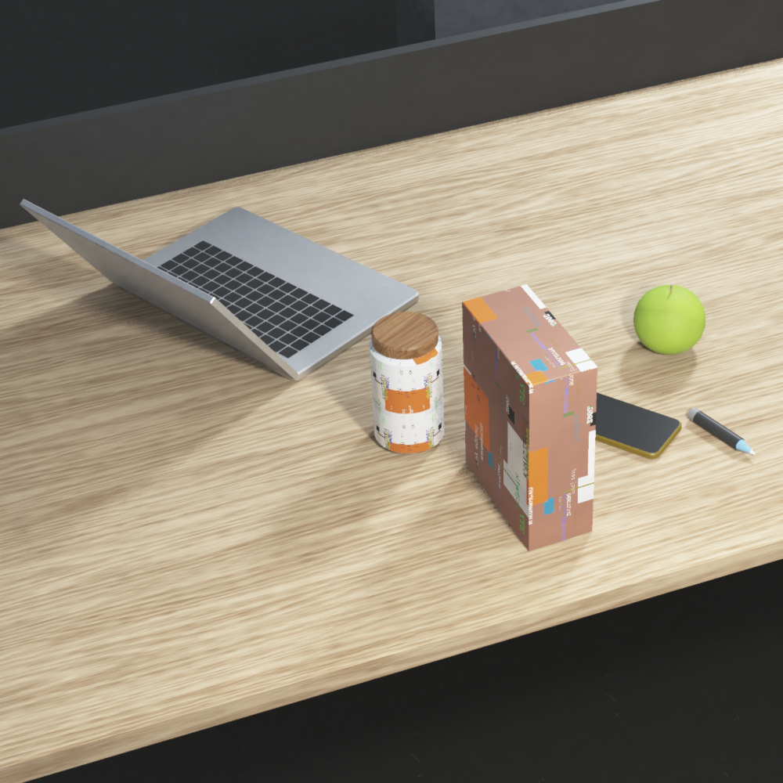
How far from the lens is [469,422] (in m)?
1.957

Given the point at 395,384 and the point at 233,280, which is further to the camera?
the point at 233,280

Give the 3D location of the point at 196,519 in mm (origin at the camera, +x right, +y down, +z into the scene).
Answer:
(-205, 135, 1950)

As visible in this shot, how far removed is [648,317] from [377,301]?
336 mm

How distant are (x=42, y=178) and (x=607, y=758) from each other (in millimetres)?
1067

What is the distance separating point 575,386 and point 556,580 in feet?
0.676

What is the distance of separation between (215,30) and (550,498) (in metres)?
2.628

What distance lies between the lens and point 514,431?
1834 millimetres

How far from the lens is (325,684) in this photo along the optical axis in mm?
1775

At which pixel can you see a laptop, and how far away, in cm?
(254, 283), 227.6 cm

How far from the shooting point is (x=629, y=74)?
103.76 inches

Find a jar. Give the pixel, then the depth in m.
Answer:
(406,382), 1.954 m

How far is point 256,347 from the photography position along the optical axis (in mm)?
2067

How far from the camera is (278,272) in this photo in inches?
90.35

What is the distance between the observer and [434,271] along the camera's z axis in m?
2.305

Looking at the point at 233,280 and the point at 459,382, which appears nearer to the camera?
the point at 459,382

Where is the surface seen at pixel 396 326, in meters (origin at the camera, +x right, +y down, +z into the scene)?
(0.005, -0.069, 1.966)

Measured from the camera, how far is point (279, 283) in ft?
7.459
